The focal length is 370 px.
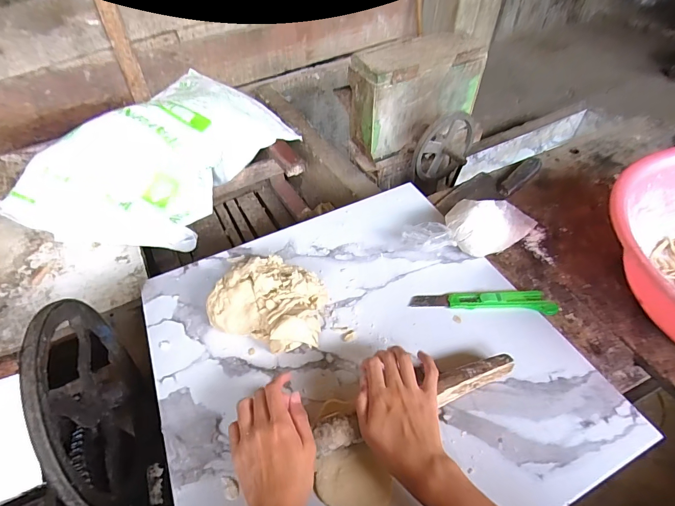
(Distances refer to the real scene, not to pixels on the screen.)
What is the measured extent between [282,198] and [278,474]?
90.9 centimetres

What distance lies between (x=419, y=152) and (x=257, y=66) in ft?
3.011

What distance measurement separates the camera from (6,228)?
96.8 cm

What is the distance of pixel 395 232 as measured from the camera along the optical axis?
599 millimetres

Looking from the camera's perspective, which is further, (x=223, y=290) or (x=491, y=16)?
(x=491, y=16)

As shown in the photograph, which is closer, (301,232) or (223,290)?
(223,290)

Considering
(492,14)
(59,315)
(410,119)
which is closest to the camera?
(59,315)

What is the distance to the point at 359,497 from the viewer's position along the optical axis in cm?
37.7

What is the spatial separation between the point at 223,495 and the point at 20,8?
4.551 feet

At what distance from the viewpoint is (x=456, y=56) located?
92.4 centimetres

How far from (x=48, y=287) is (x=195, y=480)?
683 millimetres

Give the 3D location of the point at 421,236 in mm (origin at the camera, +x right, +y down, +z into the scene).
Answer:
(131, -26, 578)

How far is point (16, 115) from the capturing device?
115.5 centimetres

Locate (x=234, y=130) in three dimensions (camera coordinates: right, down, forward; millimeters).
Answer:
(-274, -326, 985)

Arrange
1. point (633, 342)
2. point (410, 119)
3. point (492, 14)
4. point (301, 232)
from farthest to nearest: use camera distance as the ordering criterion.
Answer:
point (492, 14)
point (410, 119)
point (301, 232)
point (633, 342)

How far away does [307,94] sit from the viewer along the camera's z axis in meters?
1.603

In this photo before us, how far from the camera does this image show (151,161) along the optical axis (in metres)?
0.916

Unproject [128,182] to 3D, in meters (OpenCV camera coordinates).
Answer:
(-0.512, -0.172, 0.906)

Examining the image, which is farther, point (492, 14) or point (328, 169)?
point (492, 14)

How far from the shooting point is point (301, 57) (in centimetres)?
156.5

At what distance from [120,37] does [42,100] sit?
0.316m

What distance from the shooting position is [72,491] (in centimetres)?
34.2

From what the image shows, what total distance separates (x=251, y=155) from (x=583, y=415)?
94.6 centimetres
